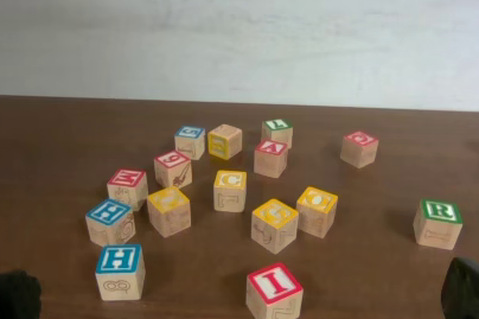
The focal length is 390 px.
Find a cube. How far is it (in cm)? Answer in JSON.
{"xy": [119, 272], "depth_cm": 28.4}
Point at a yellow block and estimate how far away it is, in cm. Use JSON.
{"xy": [274, 212], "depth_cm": 34.2}
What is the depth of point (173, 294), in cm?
30.1
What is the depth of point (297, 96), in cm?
62.8
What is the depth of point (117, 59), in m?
0.627
